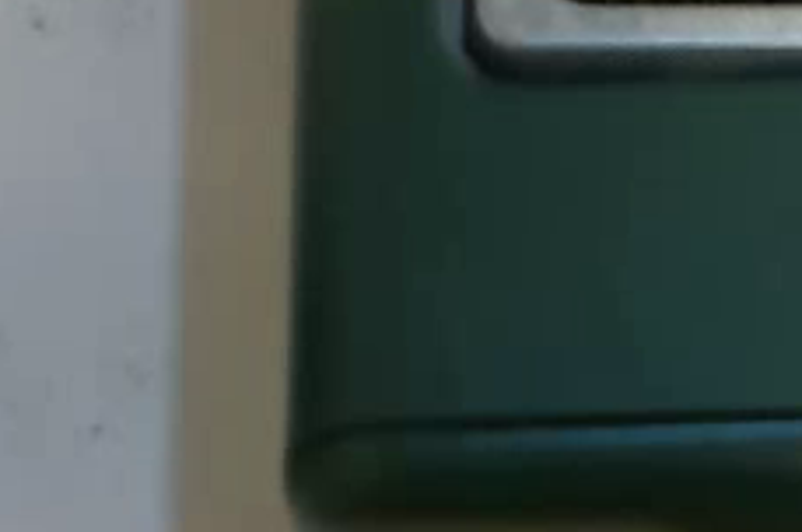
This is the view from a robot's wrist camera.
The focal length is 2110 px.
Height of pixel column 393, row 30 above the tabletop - 15.9 cm.
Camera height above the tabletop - 33.0 cm.
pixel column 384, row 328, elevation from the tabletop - 15.8 cm.
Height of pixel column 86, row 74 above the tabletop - 0.0 cm.
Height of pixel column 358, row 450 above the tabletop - 15.5 cm.
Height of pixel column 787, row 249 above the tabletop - 15.9 cm.
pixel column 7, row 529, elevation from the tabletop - 0.0 cm.
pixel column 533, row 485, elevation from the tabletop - 15.4 cm.
